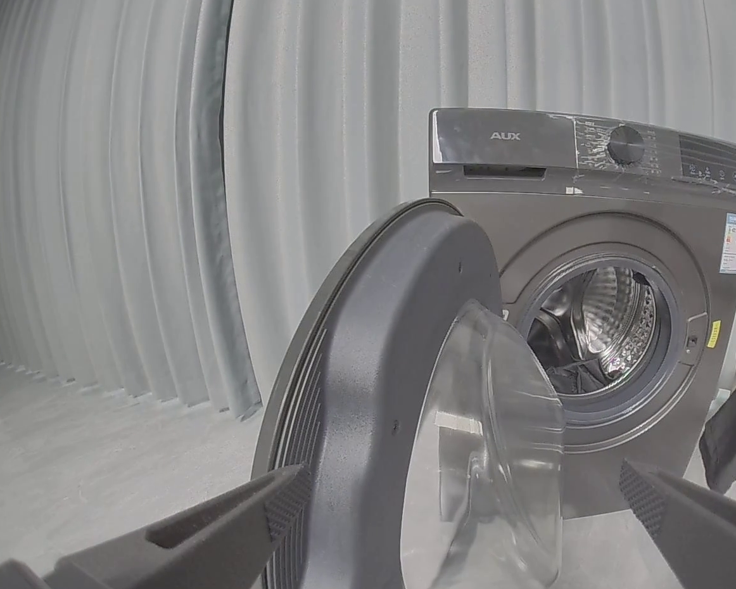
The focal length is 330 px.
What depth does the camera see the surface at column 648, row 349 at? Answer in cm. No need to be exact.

The depth is 48 centimeters.

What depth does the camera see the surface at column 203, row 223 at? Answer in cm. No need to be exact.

The depth is 101 centimeters.

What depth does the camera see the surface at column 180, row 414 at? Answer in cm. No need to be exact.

The depth is 124 centimeters.

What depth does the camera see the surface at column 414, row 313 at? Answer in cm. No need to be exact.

The depth is 17 centimeters.

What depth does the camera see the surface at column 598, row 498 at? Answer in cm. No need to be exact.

The depth is 53 centimeters.

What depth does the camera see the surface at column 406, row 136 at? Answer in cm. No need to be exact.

The depth is 90 centimeters.

